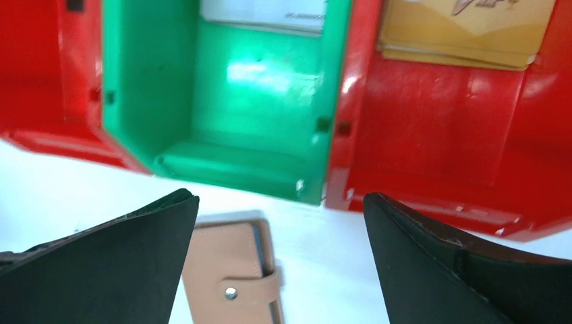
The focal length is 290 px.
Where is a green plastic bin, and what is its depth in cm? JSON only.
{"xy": [221, 91], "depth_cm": 21.8}
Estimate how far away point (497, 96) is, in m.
0.185
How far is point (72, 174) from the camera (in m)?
0.264
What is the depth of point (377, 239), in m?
0.128
